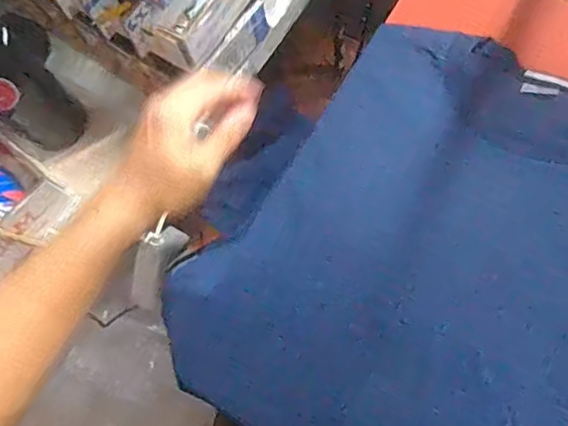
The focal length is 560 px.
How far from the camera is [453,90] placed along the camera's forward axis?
1.737ft

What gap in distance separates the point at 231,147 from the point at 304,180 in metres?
0.129

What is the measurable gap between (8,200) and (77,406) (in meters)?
0.325

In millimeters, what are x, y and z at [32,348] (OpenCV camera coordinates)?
(-167, 89, 394)

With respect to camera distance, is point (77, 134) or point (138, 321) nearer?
point (77, 134)

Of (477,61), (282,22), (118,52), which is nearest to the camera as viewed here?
(477,61)

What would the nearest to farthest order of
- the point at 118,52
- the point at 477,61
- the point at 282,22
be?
the point at 477,61
the point at 118,52
the point at 282,22

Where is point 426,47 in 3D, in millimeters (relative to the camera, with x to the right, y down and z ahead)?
(145, -168, 546)

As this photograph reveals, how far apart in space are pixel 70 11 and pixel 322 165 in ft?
1.277

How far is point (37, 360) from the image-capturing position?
40.1 centimetres

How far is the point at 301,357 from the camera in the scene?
54.6 cm

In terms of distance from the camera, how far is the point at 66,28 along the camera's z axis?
0.751 meters

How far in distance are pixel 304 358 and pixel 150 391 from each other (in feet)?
1.295

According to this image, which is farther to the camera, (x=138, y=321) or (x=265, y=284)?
(x=138, y=321)

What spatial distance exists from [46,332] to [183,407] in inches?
20.24

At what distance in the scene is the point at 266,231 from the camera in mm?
549

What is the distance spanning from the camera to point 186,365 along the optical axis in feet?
1.813

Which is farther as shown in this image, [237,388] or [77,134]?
[77,134]

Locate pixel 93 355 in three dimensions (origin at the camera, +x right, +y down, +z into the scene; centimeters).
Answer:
(-26.5, 19.6, 82.6)

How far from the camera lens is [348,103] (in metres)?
0.537

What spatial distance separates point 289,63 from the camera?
96.8cm

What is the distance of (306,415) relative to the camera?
1.779ft

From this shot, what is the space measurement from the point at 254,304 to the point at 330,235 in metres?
0.098
